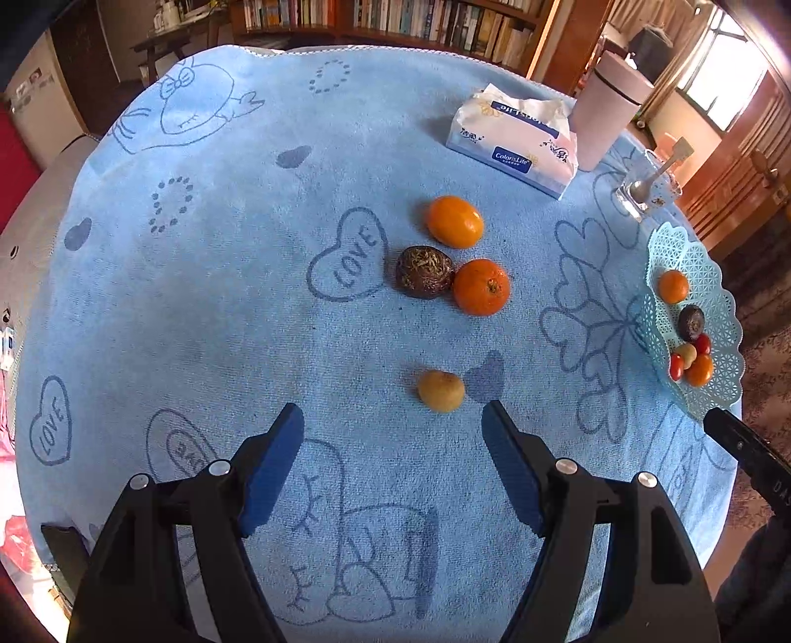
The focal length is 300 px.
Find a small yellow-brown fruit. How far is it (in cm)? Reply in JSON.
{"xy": [440, 389], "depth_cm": 17.2}
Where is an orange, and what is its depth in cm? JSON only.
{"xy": [454, 222], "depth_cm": 20.4}
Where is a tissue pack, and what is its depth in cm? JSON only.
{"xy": [525, 139], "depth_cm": 22.2}
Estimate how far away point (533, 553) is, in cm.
15.4
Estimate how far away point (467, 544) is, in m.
0.158
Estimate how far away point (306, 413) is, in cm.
17.6
